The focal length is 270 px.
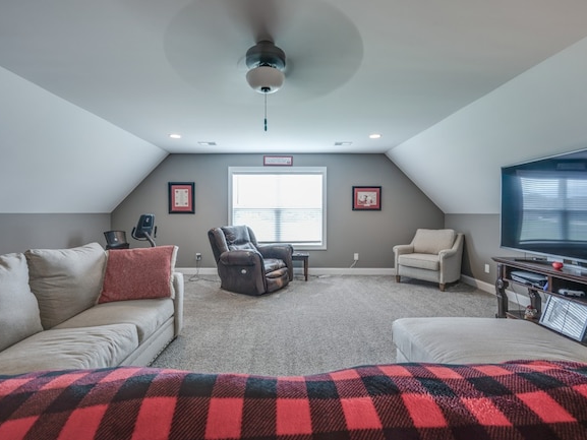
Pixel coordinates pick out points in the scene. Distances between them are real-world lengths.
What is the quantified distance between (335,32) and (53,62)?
6.74ft

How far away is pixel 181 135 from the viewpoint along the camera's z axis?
380 centimetres

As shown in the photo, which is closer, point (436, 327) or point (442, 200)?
point (436, 327)

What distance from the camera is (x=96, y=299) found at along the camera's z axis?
6.58 feet

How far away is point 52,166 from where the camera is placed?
3.03 meters

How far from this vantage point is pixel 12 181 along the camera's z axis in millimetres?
2769

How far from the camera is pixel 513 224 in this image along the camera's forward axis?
2855 millimetres

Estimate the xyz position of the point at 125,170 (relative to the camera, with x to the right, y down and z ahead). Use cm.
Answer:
(-268, -79, 419)

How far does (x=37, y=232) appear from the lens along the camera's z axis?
339 cm

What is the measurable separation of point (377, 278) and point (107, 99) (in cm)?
449

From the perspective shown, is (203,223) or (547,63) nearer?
(547,63)

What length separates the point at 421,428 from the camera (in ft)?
1.26

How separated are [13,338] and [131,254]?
2.90 feet

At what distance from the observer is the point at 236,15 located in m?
1.54

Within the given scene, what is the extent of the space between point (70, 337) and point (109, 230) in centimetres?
408

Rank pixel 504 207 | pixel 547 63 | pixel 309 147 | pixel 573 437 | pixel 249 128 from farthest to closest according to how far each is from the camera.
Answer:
1. pixel 309 147
2. pixel 249 128
3. pixel 504 207
4. pixel 547 63
5. pixel 573 437

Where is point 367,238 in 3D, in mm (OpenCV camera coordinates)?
(1370, 338, 5028)

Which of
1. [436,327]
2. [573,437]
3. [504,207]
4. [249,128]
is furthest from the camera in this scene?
[249,128]

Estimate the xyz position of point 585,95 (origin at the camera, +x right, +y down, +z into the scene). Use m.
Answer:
(2.09, -0.90, 1.99)

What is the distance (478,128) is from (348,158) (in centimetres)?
227

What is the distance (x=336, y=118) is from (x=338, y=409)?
316 cm

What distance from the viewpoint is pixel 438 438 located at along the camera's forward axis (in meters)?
0.37

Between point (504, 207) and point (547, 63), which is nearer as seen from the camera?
point (547, 63)
